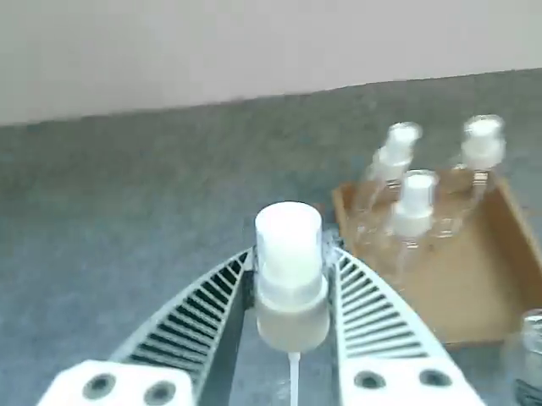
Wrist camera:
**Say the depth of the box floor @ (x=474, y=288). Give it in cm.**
Its depth is about 33.5 cm.

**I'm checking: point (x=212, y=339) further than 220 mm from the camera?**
no

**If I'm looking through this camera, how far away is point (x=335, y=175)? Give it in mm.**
Around 411 mm.

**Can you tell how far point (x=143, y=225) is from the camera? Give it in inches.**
15.7 in, roughly.

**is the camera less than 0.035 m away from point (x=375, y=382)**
no

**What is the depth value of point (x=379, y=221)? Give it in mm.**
375 mm from the camera.

